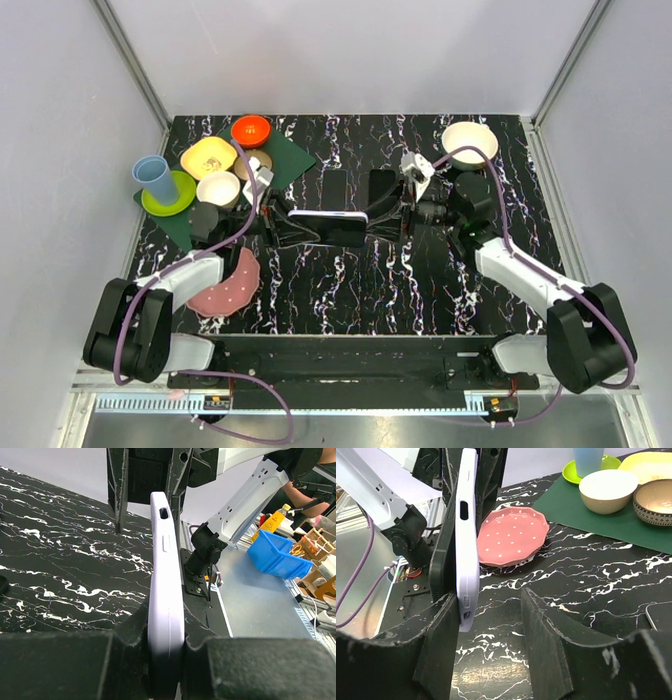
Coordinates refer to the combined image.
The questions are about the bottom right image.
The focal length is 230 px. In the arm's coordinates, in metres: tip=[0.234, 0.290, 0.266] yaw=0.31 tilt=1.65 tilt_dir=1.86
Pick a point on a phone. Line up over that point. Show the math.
Phone: at (444, 541)
Where the gripper would land: (490, 591)
Offset right in the image ≈ -0.017 m
Offset up in the image ≈ 0.012 m
Image right, in the arm's axes = (cos(yaw), sin(yaw)) = (cos(0.31), sin(0.31)) = (0.952, 0.305)
Image up, in the arm's axes = (-sin(yaw), cos(yaw)) = (-0.305, 0.952)
Move = offset right · image right + offset up · image up = -0.017 · (0.952, 0.305) + 0.012 · (-0.305, 0.952) = (-0.020, 0.006) m
Goal = tip + move = (0.234, 0.290) + (-0.020, 0.006) = (0.214, 0.296) m
Distance to move = √((-0.020)² + 0.006²) = 0.021 m
Lined up to begin with (within 0.02 m)? 0.021 ≥ 0.02, so no
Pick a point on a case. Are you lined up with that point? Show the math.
Case: at (467, 522)
Where the gripper would land: (490, 591)
Offset right in the image ≈ -0.002 m
Offset up in the image ≈ 0.019 m
Image right, in the arm's axes = (cos(yaw), sin(yaw)) = (cos(0.31), sin(0.31)) = (0.952, 0.305)
Image up, in the arm's axes = (-sin(yaw), cos(yaw)) = (-0.305, 0.952)
Move = offset right · image right + offset up · image up = -0.002 · (0.952, 0.305) + 0.019 · (-0.305, 0.952) = (-0.008, 0.017) m
Goal = tip + move = (0.234, 0.290) + (-0.008, 0.017) = (0.226, 0.307) m
Distance to move = √((-0.008)² + 0.017²) = 0.019 m
Lined up (within 0.02 m)? 0.019 < 0.02, so yes
